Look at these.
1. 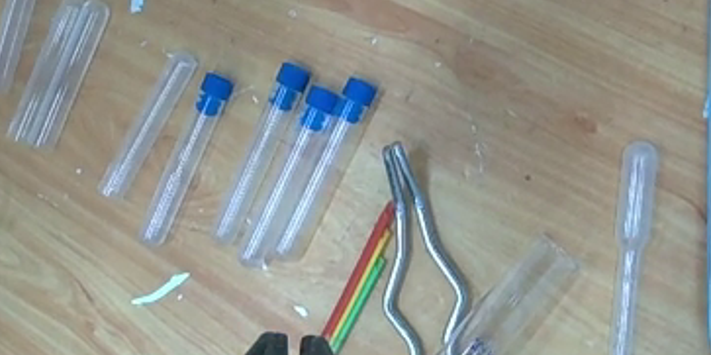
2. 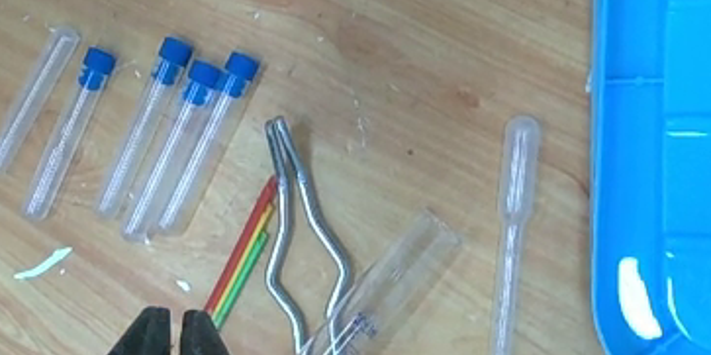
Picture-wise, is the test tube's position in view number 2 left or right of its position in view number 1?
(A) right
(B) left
(B) left

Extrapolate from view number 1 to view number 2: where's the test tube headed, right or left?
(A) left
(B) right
(A) left

